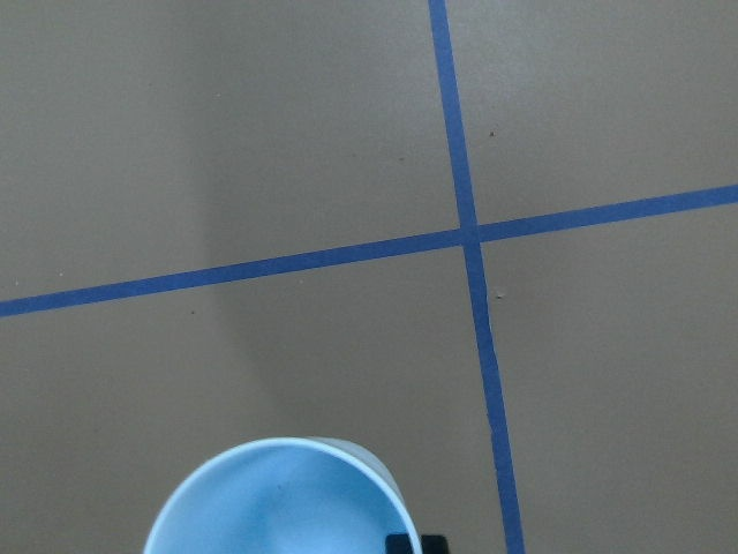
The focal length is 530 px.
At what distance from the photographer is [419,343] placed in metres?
0.32

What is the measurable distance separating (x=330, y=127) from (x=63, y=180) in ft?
0.59

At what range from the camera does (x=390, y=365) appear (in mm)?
317

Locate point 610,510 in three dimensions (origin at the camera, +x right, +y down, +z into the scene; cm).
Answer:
(13.6, 13.3, 29.9)

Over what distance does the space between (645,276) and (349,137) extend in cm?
19.0

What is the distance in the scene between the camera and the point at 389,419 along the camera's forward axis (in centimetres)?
31.6

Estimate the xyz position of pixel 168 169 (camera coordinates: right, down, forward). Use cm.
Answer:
(-12.8, -6.8, 33.9)

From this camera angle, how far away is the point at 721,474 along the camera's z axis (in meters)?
0.29

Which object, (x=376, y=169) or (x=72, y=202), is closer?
(x=376, y=169)

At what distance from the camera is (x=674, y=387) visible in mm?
297

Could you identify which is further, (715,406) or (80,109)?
(80,109)

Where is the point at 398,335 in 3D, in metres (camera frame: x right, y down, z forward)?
(0.017, 0.036, 0.317)

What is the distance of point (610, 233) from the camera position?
0.30 meters

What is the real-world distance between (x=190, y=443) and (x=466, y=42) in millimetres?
298

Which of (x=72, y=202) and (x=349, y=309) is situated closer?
(x=349, y=309)

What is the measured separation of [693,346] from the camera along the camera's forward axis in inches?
11.69

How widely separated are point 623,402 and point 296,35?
0.960ft

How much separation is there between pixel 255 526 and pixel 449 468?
0.437 ft

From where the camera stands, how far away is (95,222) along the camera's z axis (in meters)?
0.34

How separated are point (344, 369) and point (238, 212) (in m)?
0.12

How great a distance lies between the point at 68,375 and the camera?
1.125ft
